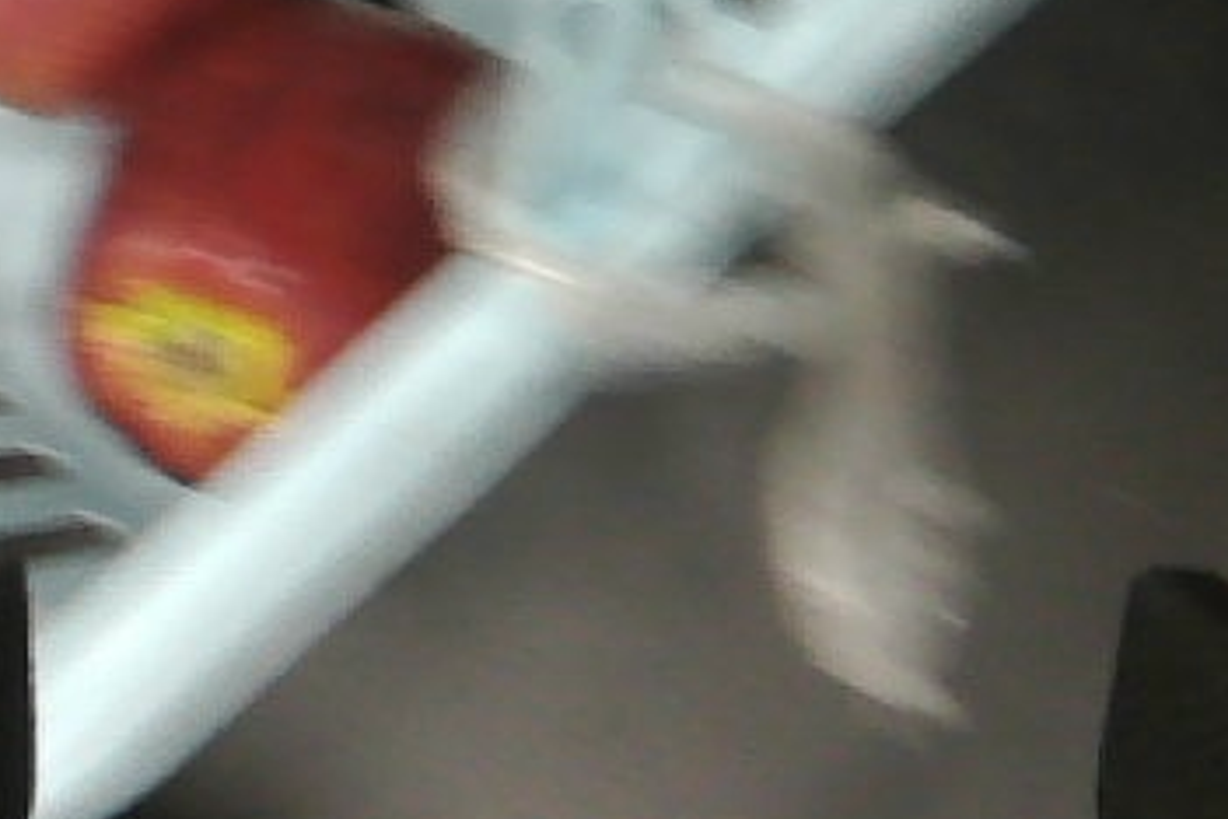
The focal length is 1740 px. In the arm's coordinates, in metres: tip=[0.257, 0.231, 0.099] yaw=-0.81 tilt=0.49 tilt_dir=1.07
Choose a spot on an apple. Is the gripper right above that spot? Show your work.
Apple: at (260, 229)
Going straight down, the gripper lands at: (746, 534)
Error right in the image ≈ -0.068 m
Error up in the image ≈ 0.047 m
Image right, in the arm's axes = (cos(yaw), sin(yaw)) = (cos(-0.81), sin(-0.81)) = (0.689, -0.724)
Image up, in the arm's axes = (-sin(yaw), cos(yaw)) = (0.724, 0.689)
Move = error right · image right + error up · image up = -0.068 · (0.689, -0.724) + 0.047 · (0.724, 0.689) = (-0.013, 0.082) m
New position = tip + move = (0.257, 0.231) + (-0.013, 0.082) = (0.244, 0.313) m
Distance to move = √((-0.013)² + 0.082²) = 0.083 m
Lined up (within 0.02 m)? 0.083 ≥ 0.02, so no
